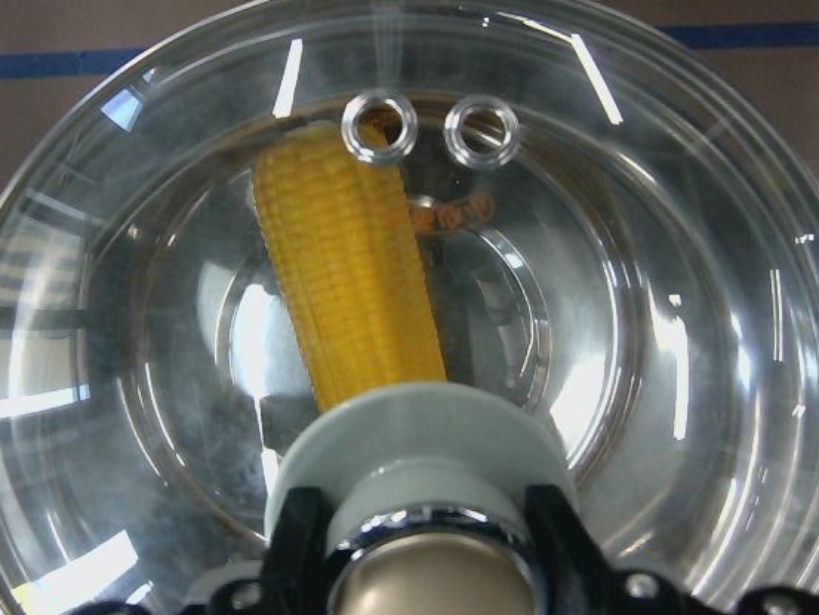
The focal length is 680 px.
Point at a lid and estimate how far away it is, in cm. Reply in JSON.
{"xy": [625, 258], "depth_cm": 24.5}
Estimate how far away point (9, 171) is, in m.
0.298
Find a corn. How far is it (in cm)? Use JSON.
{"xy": [332, 211], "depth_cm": 20.9}
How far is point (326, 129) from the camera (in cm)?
19.9
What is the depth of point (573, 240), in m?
0.257
